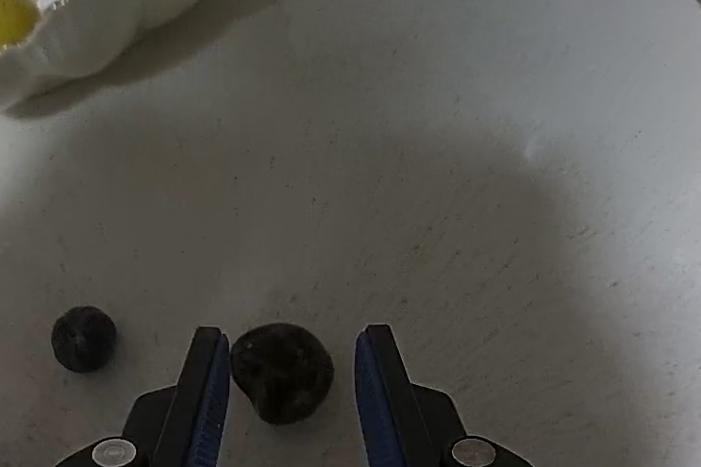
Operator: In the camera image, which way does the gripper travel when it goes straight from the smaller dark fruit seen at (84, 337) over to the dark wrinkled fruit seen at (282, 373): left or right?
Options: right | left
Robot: right
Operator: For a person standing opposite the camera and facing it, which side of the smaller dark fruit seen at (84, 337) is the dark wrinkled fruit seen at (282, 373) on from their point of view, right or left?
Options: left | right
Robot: left
